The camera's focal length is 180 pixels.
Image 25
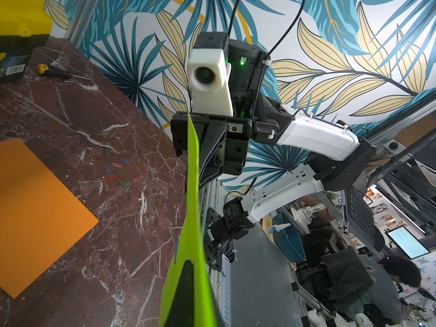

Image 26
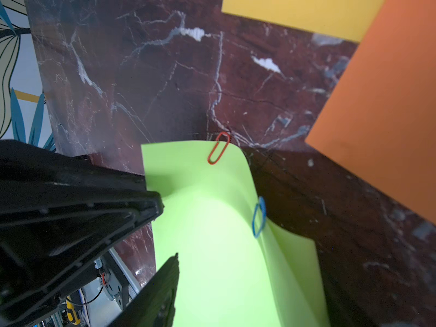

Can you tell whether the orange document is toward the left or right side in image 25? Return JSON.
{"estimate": "left"}
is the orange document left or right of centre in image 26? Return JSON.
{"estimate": "right"}
